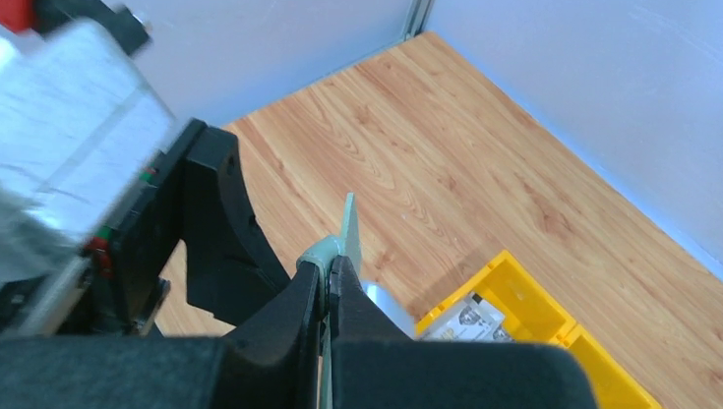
What's the camera's distance to the spot at x=339, y=167? Reply in plain English.
The camera is 0.657 m from the spot at x=339, y=167.

Estimate the camera's range to the greyish printed card seen at x=470, y=321. Reply in plain English.
It's 0.552 m away.

Who is nearer to the camera, the spot at x=65, y=79 or the spot at x=551, y=177? Reply in plain English.
The spot at x=65, y=79, I think.

The spot at x=414, y=269 or the spot at x=678, y=214, which one's closer? Reply in plain English.
It looks like the spot at x=414, y=269 is nearer.

How far is the spot at x=297, y=69 from me, looking through this camera? Reply in plain English.
Roughly 0.730 m.

Compute the depth of the spot at x=623, y=261 in camera coordinates. Reply in plain English.
0.662 m or so.

